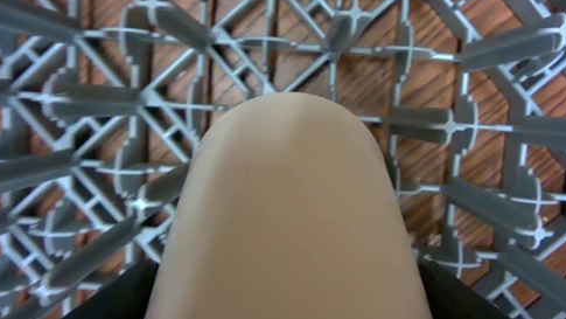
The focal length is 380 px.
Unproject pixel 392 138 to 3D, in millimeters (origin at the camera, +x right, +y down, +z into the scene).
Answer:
(62, -12, 213)

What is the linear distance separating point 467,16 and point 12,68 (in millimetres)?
264

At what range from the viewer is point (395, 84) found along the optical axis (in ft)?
0.688

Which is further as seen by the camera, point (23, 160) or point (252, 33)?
point (252, 33)

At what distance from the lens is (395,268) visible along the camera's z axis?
78 mm

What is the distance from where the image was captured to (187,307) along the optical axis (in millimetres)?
71

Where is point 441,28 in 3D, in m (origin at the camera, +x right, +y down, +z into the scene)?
(0.093, -0.077, 0.218)

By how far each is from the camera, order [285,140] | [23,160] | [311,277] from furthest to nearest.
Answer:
1. [23,160]
2. [285,140]
3. [311,277]

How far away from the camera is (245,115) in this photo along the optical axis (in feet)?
0.354

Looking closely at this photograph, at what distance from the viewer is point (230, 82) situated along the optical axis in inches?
8.64

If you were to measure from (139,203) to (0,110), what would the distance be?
158 millimetres

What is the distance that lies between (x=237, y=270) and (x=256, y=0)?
172mm

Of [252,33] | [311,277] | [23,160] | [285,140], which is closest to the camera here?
[311,277]

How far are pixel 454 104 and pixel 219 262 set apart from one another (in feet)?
0.634

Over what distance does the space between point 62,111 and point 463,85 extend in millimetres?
197

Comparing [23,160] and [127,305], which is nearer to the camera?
[127,305]

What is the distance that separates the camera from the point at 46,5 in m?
0.209

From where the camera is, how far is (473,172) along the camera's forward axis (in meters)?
0.228

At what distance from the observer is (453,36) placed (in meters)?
0.219

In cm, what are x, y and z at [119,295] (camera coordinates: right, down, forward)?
(-3.2, 2.6, 7.5)

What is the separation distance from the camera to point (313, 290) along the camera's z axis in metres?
0.069

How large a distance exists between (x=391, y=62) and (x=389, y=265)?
0.168 metres
